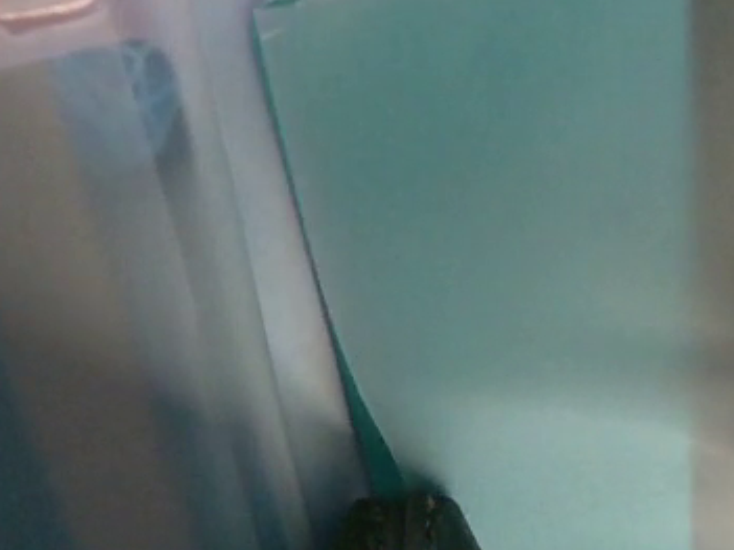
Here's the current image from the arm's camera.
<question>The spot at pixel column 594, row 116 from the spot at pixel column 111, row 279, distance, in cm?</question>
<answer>4.3 centimetres.</answer>
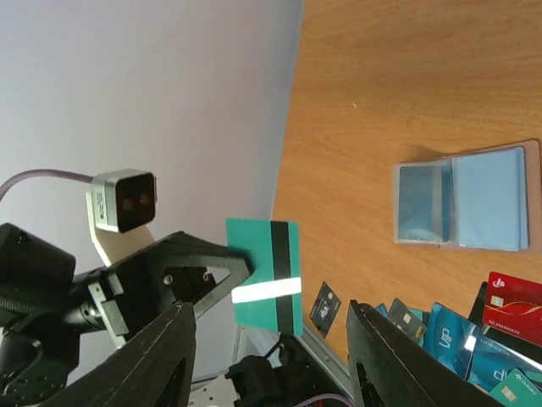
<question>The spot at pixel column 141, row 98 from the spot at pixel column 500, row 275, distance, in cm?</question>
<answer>61.8 centimetres.</answer>
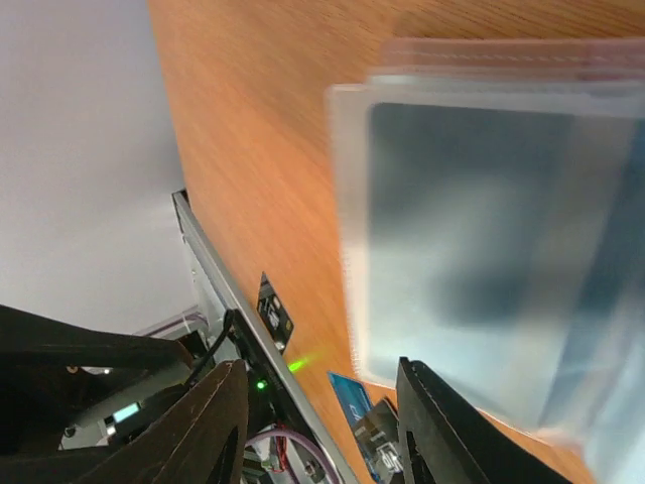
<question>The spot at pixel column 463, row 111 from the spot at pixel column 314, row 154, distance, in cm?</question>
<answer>11.3 centimetres.</answer>
